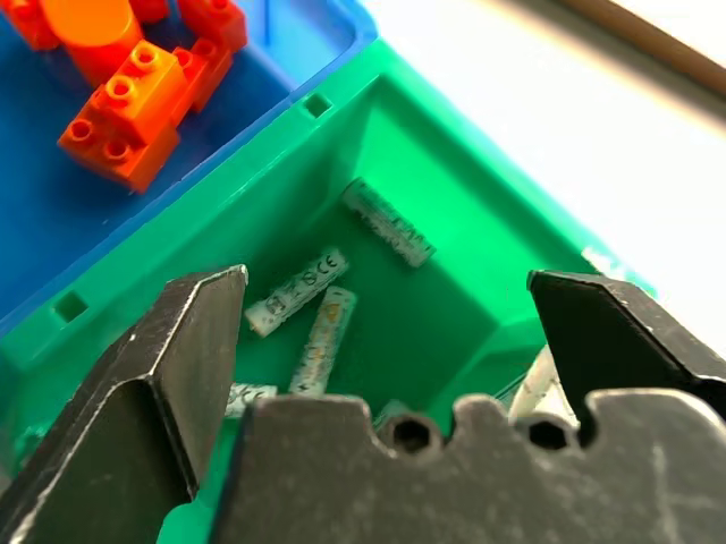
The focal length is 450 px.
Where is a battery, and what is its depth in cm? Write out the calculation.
Location: (311, 376)
Opposite edges: (309, 338), (337, 347)
Apparent span = sqrt((337 - 309)**2 + (347 - 338)**2) = 29 px
Actual span ~ 1.2 cm
Depth = focal length * actual span / apparent span = 450 * 1.2 / 29 = 18.6 cm
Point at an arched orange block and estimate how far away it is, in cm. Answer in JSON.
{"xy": [99, 31], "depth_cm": 16.8}
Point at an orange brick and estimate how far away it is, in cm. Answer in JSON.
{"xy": [216, 19], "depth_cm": 18.9}
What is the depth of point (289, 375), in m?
0.186
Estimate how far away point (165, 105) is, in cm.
17.7
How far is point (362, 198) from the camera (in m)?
0.201
